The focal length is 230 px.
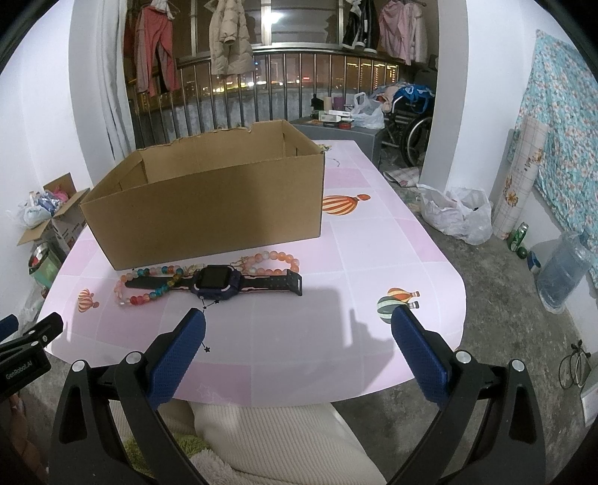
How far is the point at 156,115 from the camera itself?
1840mm

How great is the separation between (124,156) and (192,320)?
1.610m

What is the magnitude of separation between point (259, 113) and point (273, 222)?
2280 mm

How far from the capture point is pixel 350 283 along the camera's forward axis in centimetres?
24.3

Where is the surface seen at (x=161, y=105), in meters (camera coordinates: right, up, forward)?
(-1.406, 1.489, 1.775)

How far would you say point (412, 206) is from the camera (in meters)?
1.254

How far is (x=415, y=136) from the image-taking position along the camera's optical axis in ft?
4.749

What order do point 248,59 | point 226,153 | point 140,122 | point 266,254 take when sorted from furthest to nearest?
point 140,122, point 248,59, point 226,153, point 266,254

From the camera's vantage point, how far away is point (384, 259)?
0.270m

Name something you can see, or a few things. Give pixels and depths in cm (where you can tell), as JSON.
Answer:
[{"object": "dark blue watch", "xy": [216, 281], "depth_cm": 22.9}, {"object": "peach bead bracelet", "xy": [276, 257]}, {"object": "white plastic bag", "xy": [455, 212], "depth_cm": 102.1}, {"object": "pink checked table", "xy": [336, 335], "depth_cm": 19.9}, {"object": "open brown cardboard box", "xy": [209, 208], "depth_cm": 23.5}, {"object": "multicoloured bead bracelet", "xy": [149, 294]}]

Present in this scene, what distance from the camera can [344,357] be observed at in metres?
0.182

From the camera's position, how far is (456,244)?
103.4cm

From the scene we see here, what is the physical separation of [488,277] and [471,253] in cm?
17.9

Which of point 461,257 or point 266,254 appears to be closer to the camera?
point 266,254

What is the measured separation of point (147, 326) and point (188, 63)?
2.463 meters

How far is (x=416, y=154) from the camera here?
1552 mm

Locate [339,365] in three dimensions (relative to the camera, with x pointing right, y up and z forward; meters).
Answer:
(0.038, -0.102, 0.177)

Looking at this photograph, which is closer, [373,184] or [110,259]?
[110,259]
